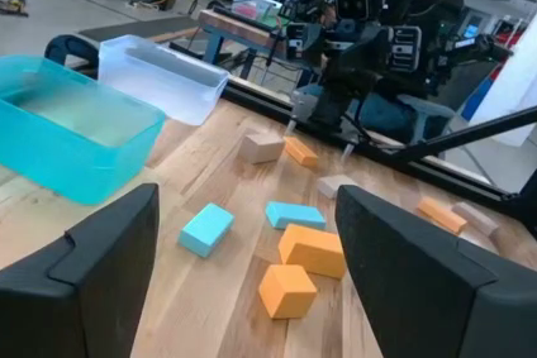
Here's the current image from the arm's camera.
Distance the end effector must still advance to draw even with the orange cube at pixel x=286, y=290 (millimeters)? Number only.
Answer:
152
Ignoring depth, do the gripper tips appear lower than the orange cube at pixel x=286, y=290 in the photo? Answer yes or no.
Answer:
no
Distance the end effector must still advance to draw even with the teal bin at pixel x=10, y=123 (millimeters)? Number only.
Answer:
236
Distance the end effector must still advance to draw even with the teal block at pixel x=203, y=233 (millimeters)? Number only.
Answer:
213
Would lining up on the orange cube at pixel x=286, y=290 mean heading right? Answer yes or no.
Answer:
yes
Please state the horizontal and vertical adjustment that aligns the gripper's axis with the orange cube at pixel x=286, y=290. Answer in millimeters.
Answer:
right 41 / down 160
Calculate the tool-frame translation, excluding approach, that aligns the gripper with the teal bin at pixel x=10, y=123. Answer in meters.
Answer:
left 0.190 / down 0.056
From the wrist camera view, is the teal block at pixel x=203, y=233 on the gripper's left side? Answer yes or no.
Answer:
yes
